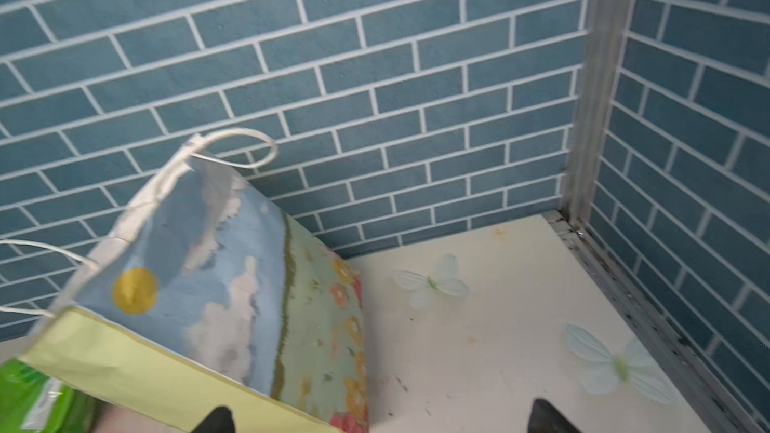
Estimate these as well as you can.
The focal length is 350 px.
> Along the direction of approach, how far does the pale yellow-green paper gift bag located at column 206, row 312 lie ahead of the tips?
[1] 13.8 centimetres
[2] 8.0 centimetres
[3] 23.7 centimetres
[1] 13.8 centimetres
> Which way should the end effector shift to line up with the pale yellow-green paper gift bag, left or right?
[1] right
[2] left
[2] left
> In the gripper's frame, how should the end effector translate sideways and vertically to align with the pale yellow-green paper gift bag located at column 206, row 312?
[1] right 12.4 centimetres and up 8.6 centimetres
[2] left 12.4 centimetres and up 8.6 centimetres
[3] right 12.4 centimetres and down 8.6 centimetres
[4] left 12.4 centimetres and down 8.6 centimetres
[4] left 12.4 centimetres and down 8.6 centimetres
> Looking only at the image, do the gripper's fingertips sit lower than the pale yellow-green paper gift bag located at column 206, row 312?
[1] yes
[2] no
[1] yes
